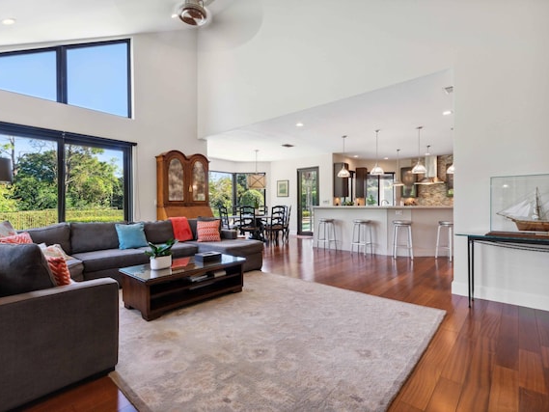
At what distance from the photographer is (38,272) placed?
1654 mm

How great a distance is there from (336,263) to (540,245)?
2.77 meters

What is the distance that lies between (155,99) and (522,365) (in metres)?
6.68

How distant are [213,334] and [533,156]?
3.60 meters

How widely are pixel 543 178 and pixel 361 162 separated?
7.59 m

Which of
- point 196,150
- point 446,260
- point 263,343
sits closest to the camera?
point 263,343

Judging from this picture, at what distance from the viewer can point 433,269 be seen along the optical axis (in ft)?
15.5

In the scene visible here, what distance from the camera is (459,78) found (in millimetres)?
3416

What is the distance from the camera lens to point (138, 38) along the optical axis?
18.7 ft

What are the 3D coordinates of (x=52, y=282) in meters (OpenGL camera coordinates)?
(-1.38, -0.47, -1.73)

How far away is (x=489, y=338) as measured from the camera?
2396mm

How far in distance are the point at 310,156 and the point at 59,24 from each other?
7074mm

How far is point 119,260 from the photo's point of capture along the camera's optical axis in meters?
3.64

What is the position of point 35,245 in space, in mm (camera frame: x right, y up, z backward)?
(-1410, -233, -1635)

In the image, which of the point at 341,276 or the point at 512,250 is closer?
the point at 512,250

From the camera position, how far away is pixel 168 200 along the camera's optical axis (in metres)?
5.89

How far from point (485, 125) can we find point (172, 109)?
5.64 meters

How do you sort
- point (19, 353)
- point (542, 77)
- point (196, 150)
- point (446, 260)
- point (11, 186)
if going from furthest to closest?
point (196, 150), point (446, 260), point (11, 186), point (542, 77), point (19, 353)

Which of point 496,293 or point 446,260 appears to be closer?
point 496,293

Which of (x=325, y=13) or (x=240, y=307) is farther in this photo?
(x=325, y=13)

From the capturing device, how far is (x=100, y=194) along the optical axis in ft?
17.4

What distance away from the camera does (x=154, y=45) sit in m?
5.95

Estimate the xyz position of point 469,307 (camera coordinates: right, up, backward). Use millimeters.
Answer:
(2028, -1058, -3069)
